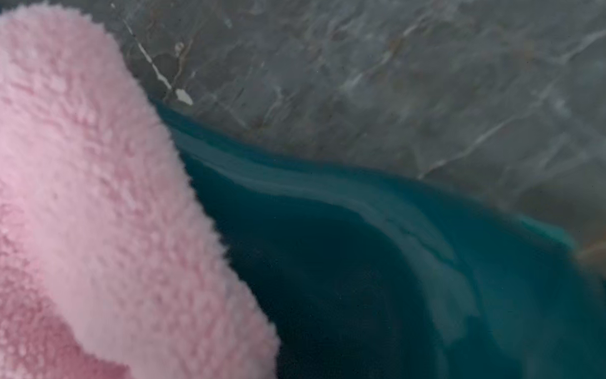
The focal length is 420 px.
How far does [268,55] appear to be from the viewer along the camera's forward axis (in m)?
0.111

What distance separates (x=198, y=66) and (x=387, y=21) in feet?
0.162

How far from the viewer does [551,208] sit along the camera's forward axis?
105 millimetres

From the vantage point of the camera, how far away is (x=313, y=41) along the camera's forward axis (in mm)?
108

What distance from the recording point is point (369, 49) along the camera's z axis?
10.6 cm

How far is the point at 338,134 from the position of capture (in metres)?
0.111

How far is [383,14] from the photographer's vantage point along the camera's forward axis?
0.104m

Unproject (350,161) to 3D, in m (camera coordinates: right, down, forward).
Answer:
(0.010, -0.007, 0.112)

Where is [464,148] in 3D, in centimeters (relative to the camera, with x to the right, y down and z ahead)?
(3.4, -0.9, 10.6)

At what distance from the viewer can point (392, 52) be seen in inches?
4.15

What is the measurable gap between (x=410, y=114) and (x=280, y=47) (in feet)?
0.114

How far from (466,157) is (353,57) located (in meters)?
0.033

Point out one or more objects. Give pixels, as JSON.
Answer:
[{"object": "terry", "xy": [25, 221]}]

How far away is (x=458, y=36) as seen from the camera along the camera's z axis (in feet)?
0.336

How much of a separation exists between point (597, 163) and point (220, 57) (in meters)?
0.085
